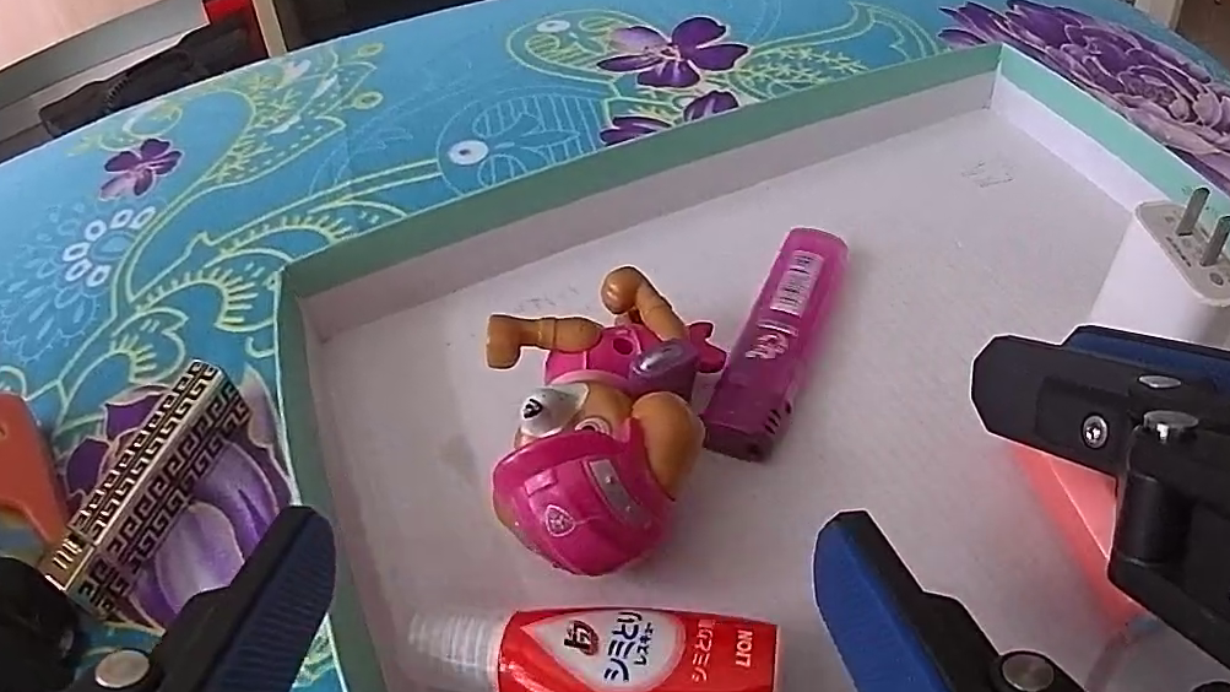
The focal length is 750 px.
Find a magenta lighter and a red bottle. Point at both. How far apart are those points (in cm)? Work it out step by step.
Magenta lighter: pixel (775, 342), depth ≈ 18.9 cm
Red bottle: pixel (628, 661), depth ≈ 12.7 cm
Gap in the image plane ≈ 7.0 cm
Depth gap = 18.9 - 12.7 = 6.2 cm
Total distance = √(gap in the image plane² + depth gap²) = √(7.0² + 6.2²) = 9.4 cm
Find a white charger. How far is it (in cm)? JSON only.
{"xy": [1168, 275], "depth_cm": 15.1}
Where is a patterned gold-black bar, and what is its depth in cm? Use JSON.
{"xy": [150, 490], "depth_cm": 17.4}
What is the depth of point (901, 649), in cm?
8.0
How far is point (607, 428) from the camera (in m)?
0.148
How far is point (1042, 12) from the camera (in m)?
0.336
